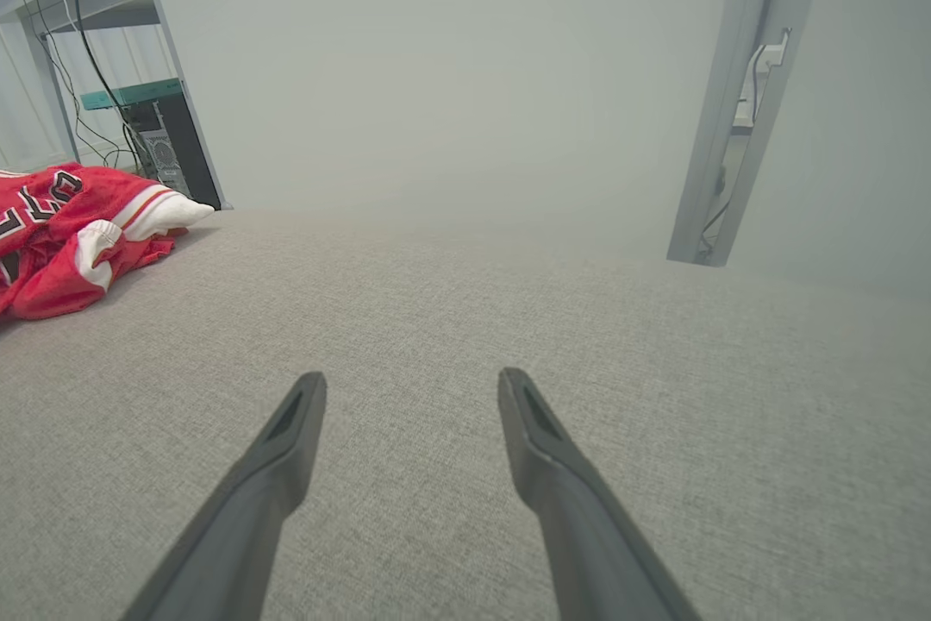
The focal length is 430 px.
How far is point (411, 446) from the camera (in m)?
0.17
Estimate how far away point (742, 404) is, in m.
0.17
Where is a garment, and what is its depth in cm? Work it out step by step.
Pixel: (85, 225)
Edge pixels: (32, 174), (77, 311)
Span in the image = √((77 - 32)² + (311 - 174)²) = 144 px
Actual span ≈ 11.2 cm
Depth = focal length · actual span / span in the image = 430 · 11.2 / 144 = 33.4 cm
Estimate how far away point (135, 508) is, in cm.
16.6
